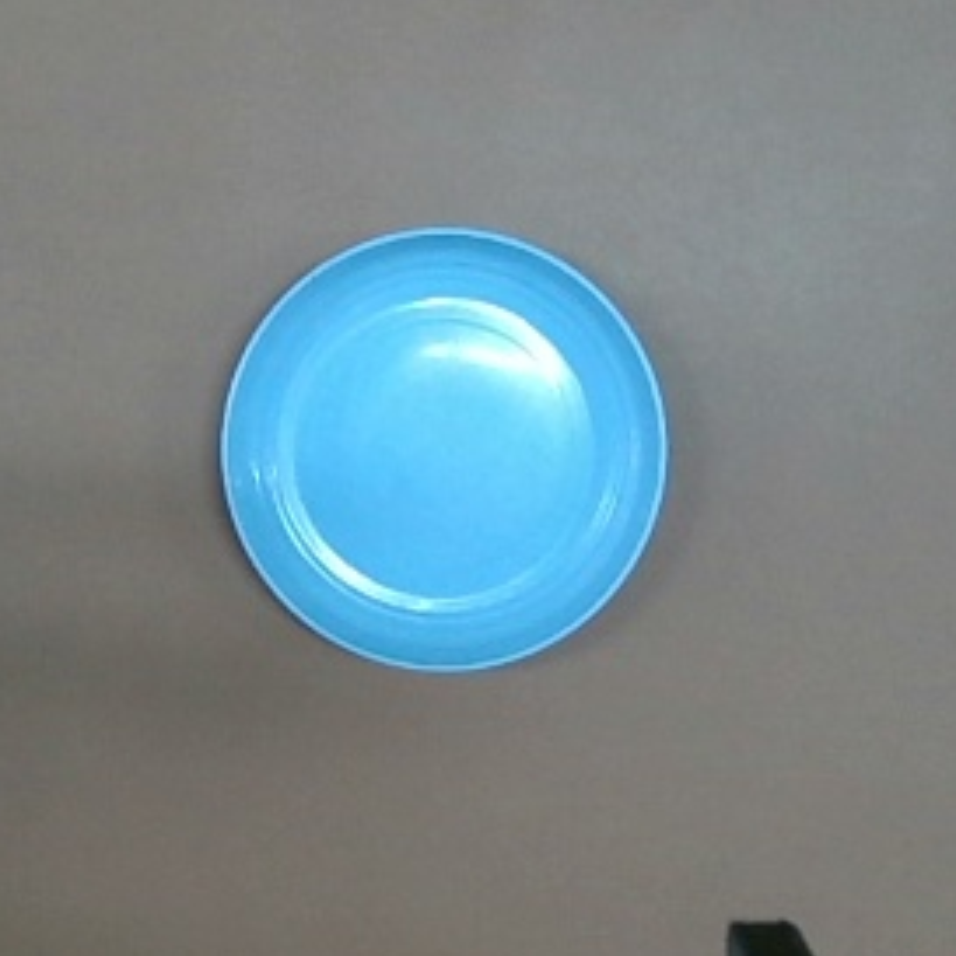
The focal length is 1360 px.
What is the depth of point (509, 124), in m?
0.611
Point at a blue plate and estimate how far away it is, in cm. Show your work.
Pixel: (439, 442)
Endpoints: (222, 449), (663, 449)
Size in pixels = 663 − 222 = 441 px
Physical size ≈ 19.6 cm
Distance = focal length × physical size / size in pixels = 1360 × 19.6 / 441 = 60.4 cm
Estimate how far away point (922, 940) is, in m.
0.641
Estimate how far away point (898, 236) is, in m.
0.612
